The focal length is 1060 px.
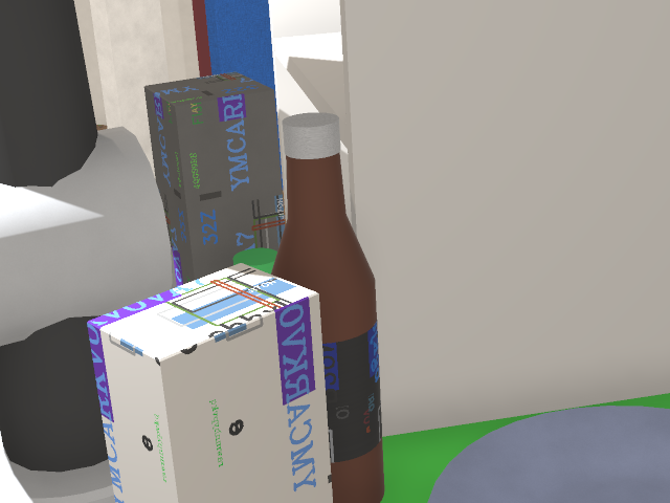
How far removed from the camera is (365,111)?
61.3cm

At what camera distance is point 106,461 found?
62.0cm

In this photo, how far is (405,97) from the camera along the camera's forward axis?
0.615 m

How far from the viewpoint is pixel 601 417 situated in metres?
0.663

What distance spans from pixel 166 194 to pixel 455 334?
21.5 cm

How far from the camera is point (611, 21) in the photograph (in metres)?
0.623

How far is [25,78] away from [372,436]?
10.75 inches

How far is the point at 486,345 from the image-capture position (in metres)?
0.685

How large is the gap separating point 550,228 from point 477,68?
11.6 centimetres

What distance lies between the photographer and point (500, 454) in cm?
63.6

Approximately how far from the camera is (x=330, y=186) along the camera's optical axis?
555 mm

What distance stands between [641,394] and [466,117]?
0.786ft

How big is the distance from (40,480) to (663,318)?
409 mm

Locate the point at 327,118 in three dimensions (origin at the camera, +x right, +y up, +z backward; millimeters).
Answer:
(-4, 69, -554)

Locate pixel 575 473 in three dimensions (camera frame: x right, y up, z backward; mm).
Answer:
(144, -132, -633)

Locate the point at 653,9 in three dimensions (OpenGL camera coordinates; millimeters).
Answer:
(188, 142, -625)

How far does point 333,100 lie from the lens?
2.279 ft

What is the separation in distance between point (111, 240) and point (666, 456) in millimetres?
352
